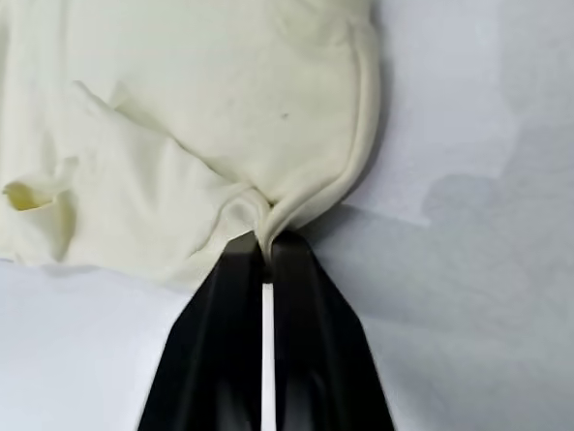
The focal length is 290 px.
further back: the surface at 501,374 or the surface at 275,83 = the surface at 275,83
the surface at 530,188 z distance from camera = 0.068 m
the surface at 515,407 vs the surface at 397,4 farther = the surface at 397,4
